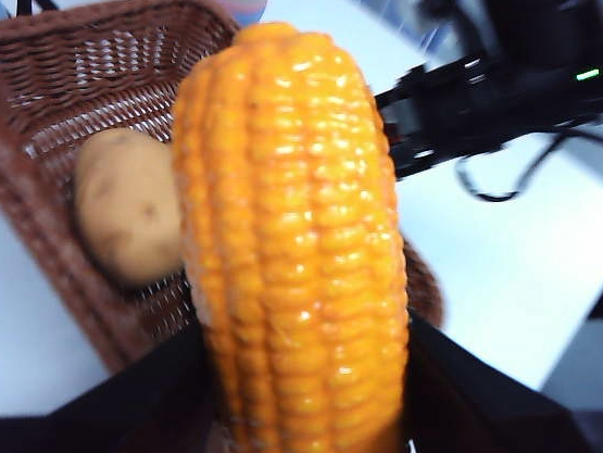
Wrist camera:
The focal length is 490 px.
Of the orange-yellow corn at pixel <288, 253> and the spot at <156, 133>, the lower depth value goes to the orange-yellow corn at pixel <288, 253>.
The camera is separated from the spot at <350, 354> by 9.2 cm.
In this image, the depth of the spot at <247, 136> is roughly 8.8 cm.
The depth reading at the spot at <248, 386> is 9.5 cm.
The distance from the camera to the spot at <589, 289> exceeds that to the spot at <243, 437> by 54.1 cm.
